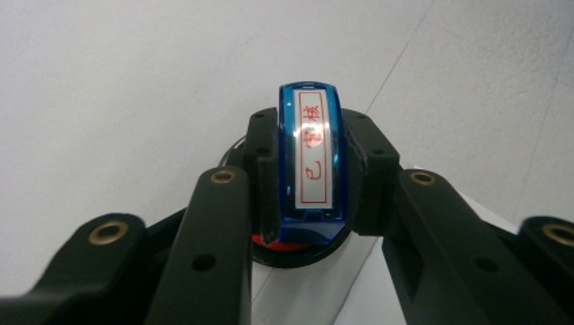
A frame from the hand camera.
Question: What's the depth of the surface at (123, 133) in this frame?
Answer: 15.7 cm

Question: how far the surface at (229, 197) from the surface at (456, 67)
Answer: 18.0 cm

Question: How far away from the viewer does the surface at (229, 197) sit?
Answer: 7.2 cm

Question: Does the surface at (127, 182) lie farther from the camera than the surface at (456, 67)?
Answer: no

